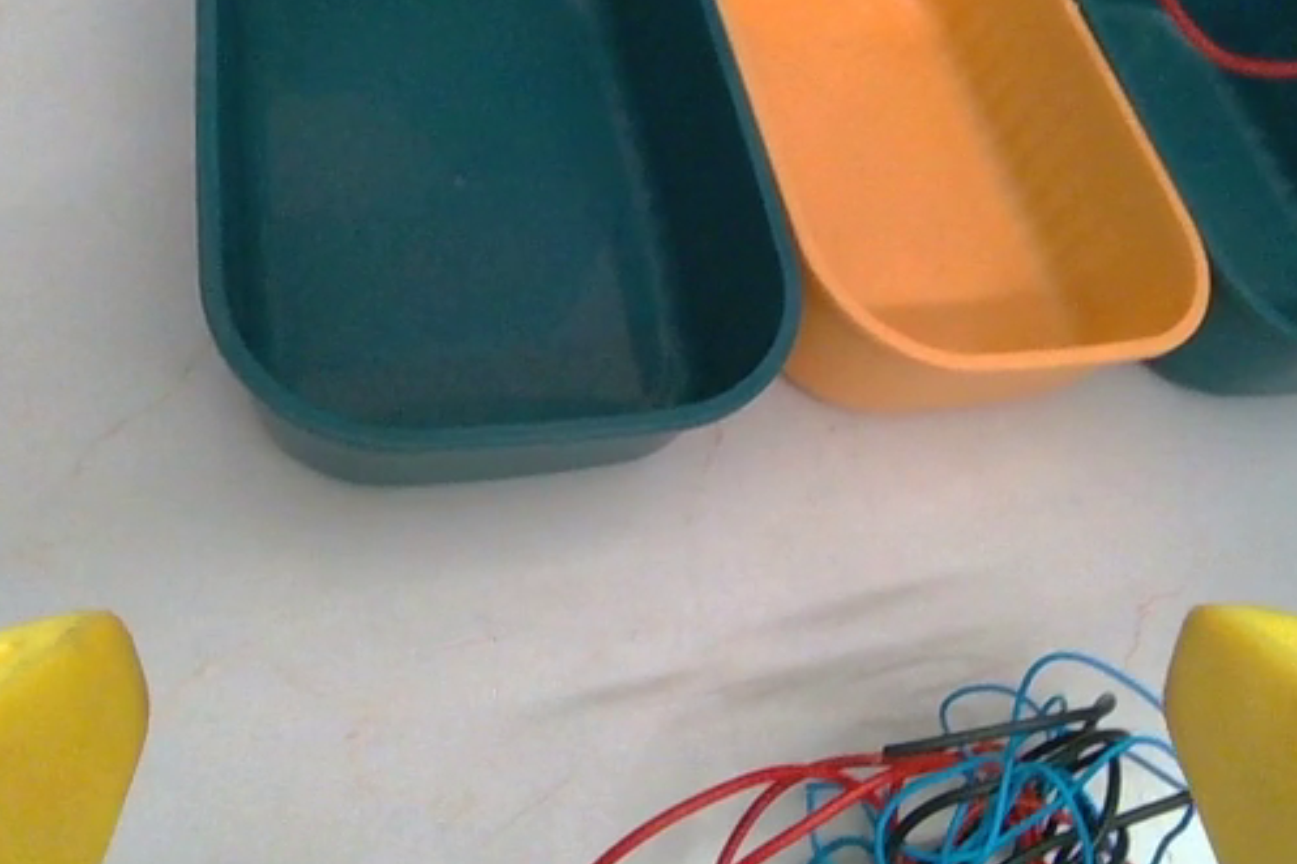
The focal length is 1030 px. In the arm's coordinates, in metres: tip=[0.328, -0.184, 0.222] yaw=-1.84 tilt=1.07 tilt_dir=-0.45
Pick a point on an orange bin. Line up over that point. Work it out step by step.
Orange bin: at (948, 139)
Spot straight below the gripper: (398, 853)
Gap right in the picture ≈ 0.198 m
Gap up in the picture ≈ 0.275 m
Picture right, in the arm's axes = (cos(yaw), sin(yaw)) = (cos(-1.84), sin(-1.84)) = (-0.266, -0.964)
Picture up, in the arm's axes = (-sin(yaw), cos(yaw)) = (0.964, -0.266)
Move = gap right × picture right + gap up × picture up = 0.198 × (-0.266, -0.964) + 0.275 × (0.964, -0.266) = (0.212, -0.264) m
Goal = tip + move = (0.328, -0.184) + (0.212, -0.264) = (0.540, -0.448) m
Length of the move = √(0.212² + (-0.264)²) = 0.339 m
Lined up before moving (within 0.02 m)? 0.339 ≥ 0.02, so no
